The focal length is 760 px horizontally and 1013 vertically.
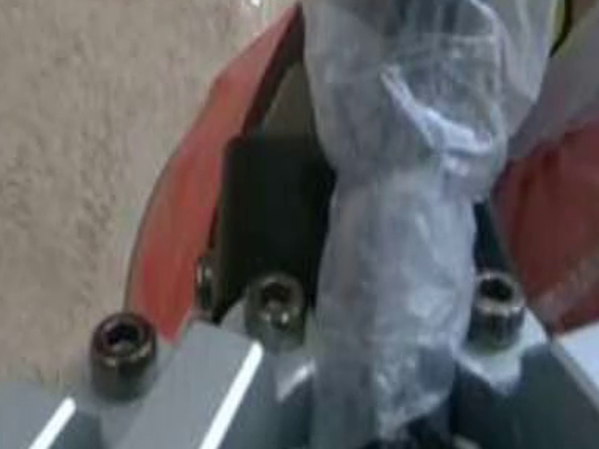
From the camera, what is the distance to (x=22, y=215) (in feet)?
1.649

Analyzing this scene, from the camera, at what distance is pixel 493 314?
98 mm

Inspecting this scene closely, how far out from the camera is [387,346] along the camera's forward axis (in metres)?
0.092

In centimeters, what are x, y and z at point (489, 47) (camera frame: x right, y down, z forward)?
(2.3, -1.7, 9.4)

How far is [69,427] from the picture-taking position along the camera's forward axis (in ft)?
0.272

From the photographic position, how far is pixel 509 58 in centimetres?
9.7

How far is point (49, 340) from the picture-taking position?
1.653 feet

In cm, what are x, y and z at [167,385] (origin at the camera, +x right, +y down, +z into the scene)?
(-1.4, 1.3, 8.5)

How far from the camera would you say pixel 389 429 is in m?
0.092

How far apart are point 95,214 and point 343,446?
471mm

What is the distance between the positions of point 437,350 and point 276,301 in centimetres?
2.2

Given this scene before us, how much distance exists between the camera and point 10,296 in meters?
0.491

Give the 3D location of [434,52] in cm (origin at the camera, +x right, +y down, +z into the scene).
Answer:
(1.7, -1.6, 9.3)

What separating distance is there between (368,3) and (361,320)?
0.029 m

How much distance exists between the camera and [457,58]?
0.094m

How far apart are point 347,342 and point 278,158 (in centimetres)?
3.2
